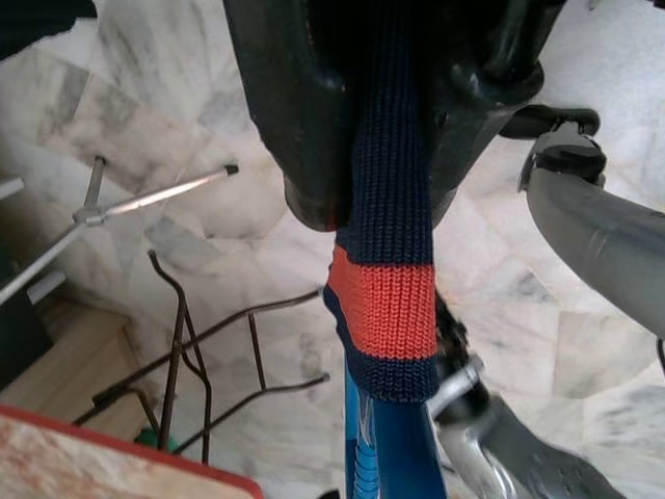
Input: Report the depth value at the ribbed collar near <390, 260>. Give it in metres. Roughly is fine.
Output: The depth is 0.06 m.
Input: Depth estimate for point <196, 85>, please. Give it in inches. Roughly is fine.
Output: About 39 in.
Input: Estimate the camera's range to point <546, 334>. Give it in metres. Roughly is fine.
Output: Somewhere near 1.14 m.
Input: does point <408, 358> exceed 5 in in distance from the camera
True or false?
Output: False.
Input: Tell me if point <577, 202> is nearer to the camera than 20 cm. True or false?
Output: False.
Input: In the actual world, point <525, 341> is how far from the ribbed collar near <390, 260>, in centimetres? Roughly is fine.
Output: Estimated: 125 cm.
